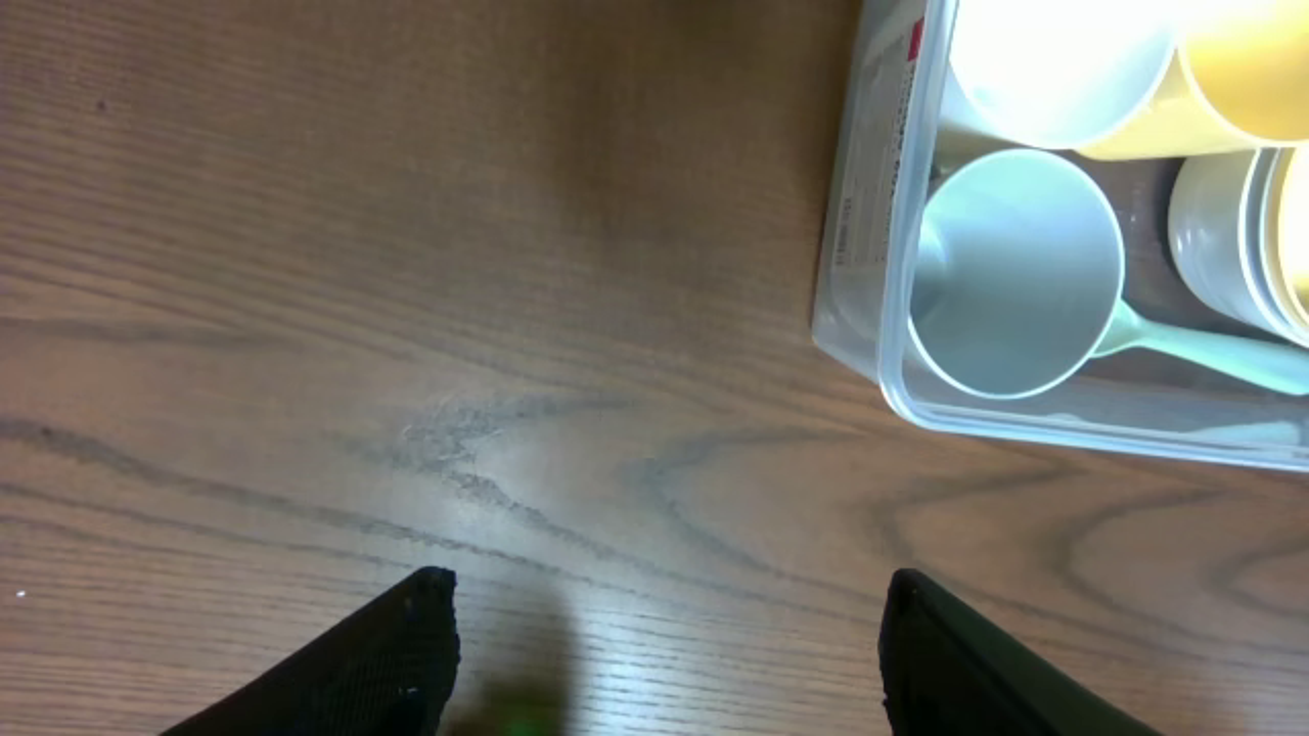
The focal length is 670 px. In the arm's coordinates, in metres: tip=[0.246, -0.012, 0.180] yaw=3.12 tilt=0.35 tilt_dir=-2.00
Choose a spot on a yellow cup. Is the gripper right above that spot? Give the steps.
Yellow cup: pixel (1230, 105)
Where the gripper would land: (592, 386)
Gap right in the image ≈ 0.208 m
Gap up in the image ≈ 0.107 m
Image right, in the arm's axes = (cos(yaw), sin(yaw)) = (cos(3.12), sin(3.12)) = (-1.000, 0.022)
Image up, in the arm's axes = (-sin(yaw), cos(yaw)) = (-0.022, -1.000)
Move = gap right * image right + gap up * image up = 0.208 * (-1.000, 0.022) + 0.107 * (-0.022, -1.000) = (-0.210, -0.102) m
New position = tip + move = (0.246, -0.012) + (-0.210, -0.102) = (0.036, -0.114) m
Length of the move = sqrt((-0.210)^2 + (-0.102)^2) = 0.233 m
Lined up (within 0.02 m)? 0.233 >= 0.02, so no
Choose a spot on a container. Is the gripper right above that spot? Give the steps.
Container: pixel (1078, 416)
Where the gripper would land: (592, 386)
Gap right in the image ≈ 0.156 m
Gap up in the image ≈ 0.003 m
Image right, in the arm's axes = (cos(yaw), sin(yaw)) = (cos(3.12), sin(3.12)) = (-1.000, 0.022)
Image up, in the arm's axes = (-sin(yaw), cos(yaw)) = (-0.022, -1.000)
Move = gap right * image right + gap up * image up = 0.156 * (-1.000, 0.022) + 0.003 * (-0.022, -1.000) = (-0.156, 0.000) m
New position = tip + move = (0.246, -0.012) + (-0.156, 0.000) = (0.090, -0.012) m
Length of the move = sqrt((-0.156)^2 + 0.000^2) = 0.156 m
Lined up (within 0.02 m)? 0.156 >= 0.02, so no
